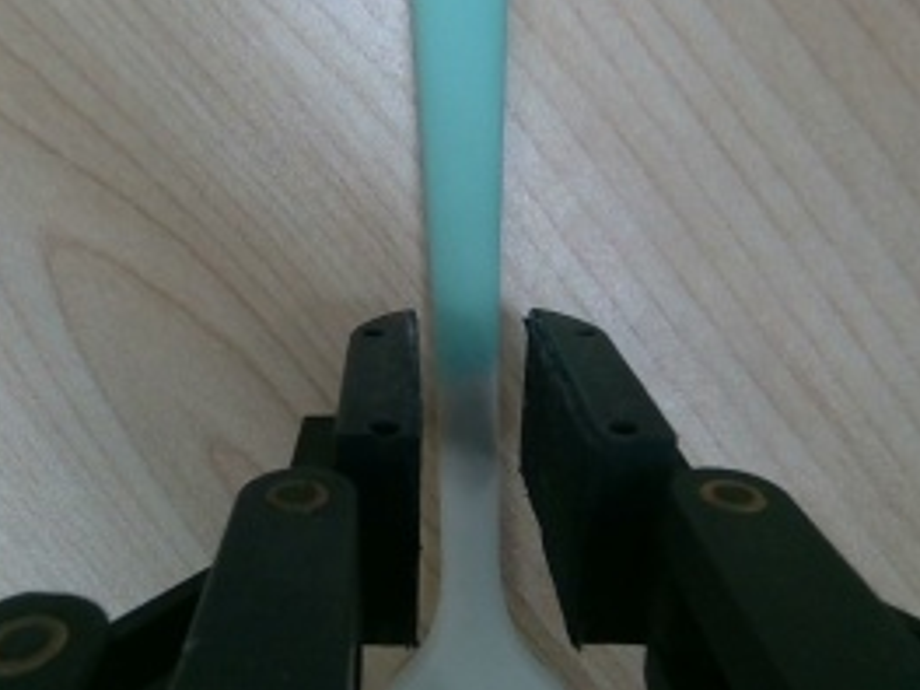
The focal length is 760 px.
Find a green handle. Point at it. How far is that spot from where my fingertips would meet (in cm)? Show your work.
Where the fingertips would meet: pixel (468, 369), depth ~ 11.2 cm
Green handle: pixel (449, 15), depth ~ 10.8 cm
Ahead = object depth - fingertip depth = 10.8 - 11.2 = -0.4 cm
Right of the fingertips ~ -0.3 cm
Down from the fingertips ~ -5.1 cm
Distance = sqrt(ahead**2 + right**2 + down**2) = sqrt((-0.4)**2 + (-0.3)**2 + (-5.1)**2) = 5.1 cm
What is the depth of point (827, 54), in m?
0.115
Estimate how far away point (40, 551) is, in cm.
11.9
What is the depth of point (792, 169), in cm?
11.6
